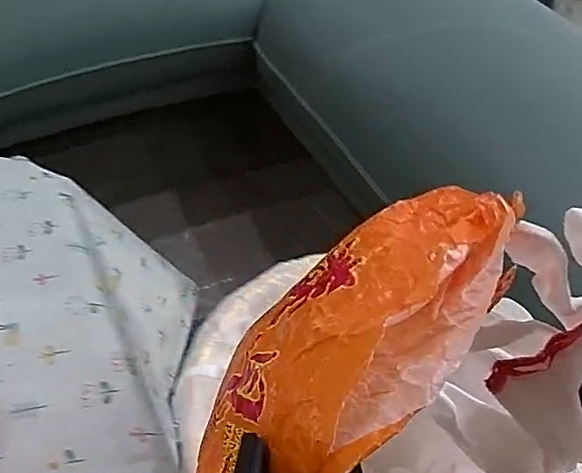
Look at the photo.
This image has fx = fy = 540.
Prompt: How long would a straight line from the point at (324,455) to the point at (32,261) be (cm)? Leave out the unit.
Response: 32.4

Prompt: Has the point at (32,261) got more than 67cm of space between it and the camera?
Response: No.

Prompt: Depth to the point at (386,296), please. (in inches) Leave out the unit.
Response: 4.5

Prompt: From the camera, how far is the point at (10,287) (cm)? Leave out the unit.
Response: 33.8

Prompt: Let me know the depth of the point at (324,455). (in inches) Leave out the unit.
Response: 3.8

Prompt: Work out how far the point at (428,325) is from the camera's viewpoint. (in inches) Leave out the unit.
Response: 4.4

